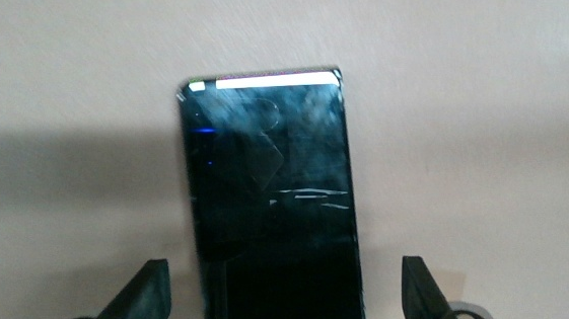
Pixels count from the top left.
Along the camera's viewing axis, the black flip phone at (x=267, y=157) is eighteen centimetres out.
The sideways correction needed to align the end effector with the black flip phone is one centimetre to the left.
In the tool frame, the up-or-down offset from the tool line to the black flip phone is four centimetres up.
